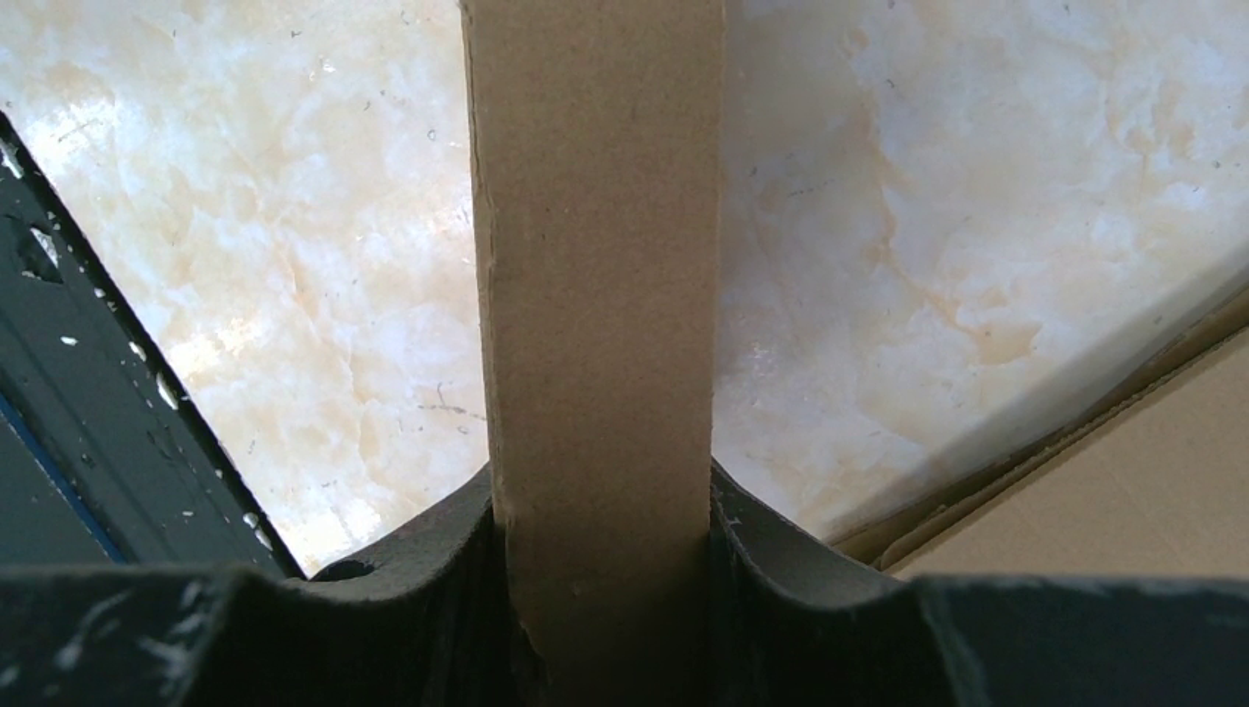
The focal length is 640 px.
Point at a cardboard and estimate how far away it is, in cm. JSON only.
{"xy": [595, 72], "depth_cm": 7.0}
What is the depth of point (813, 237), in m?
0.20
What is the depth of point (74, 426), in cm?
24.6
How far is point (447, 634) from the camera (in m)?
0.07
